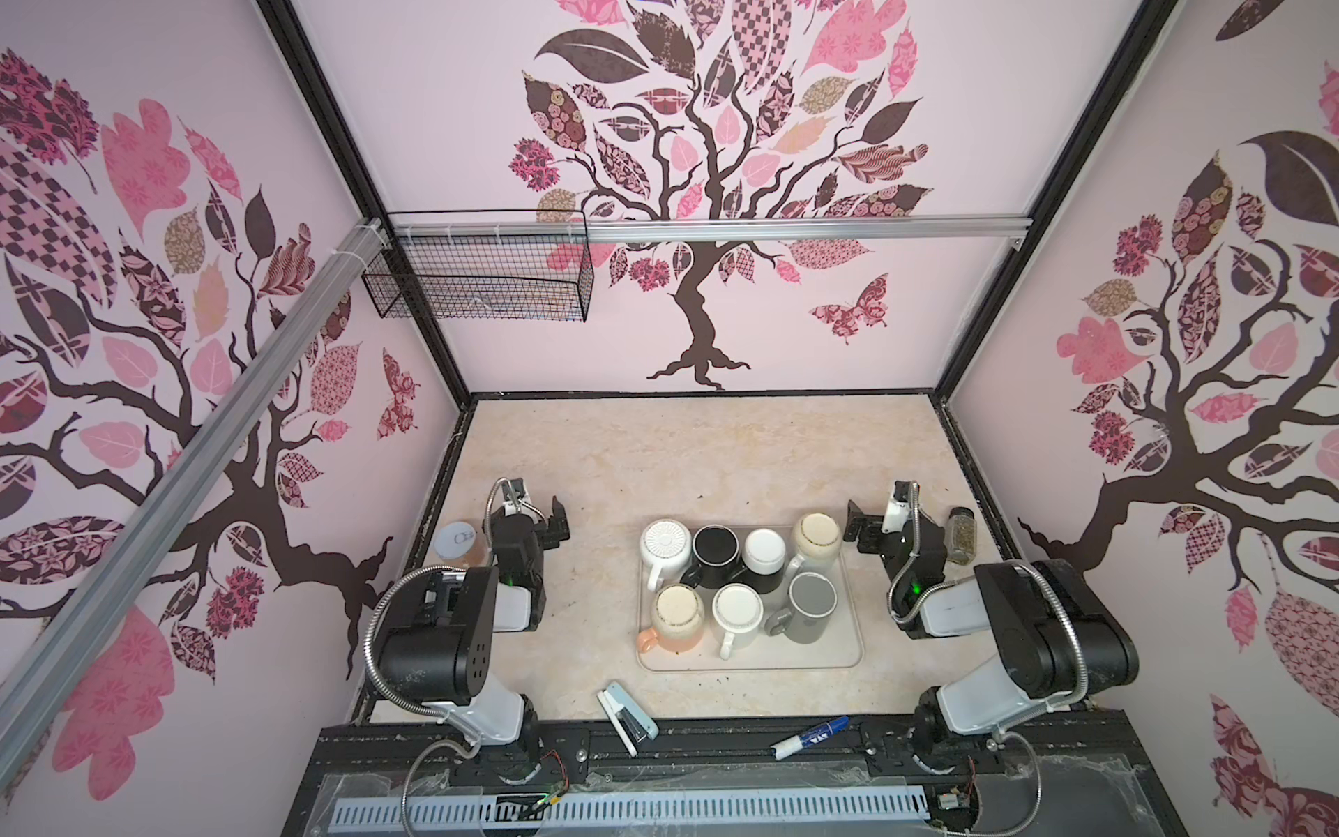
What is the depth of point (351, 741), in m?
0.78
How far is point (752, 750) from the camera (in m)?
0.77
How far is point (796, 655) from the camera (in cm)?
84.8
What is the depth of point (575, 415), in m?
1.20
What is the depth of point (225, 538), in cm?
62.4
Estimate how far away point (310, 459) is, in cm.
76.3
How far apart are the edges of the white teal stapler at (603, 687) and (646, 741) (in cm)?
10.0
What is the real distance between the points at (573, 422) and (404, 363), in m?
0.36
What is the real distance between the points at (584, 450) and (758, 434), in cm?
39.9
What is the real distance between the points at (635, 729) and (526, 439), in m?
0.66
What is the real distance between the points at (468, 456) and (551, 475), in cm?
19.5
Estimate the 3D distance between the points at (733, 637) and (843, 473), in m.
0.46
